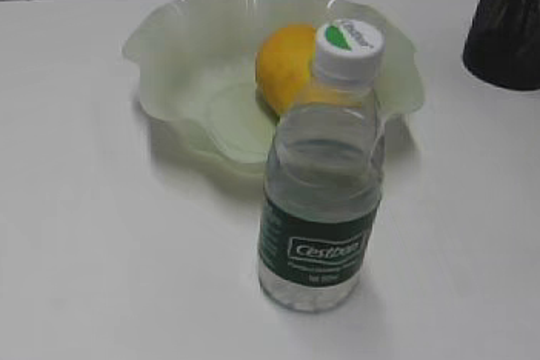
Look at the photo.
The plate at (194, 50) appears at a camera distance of 0.593 m.
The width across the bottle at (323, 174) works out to 0.058 m.
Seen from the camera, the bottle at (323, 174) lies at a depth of 0.372 m.
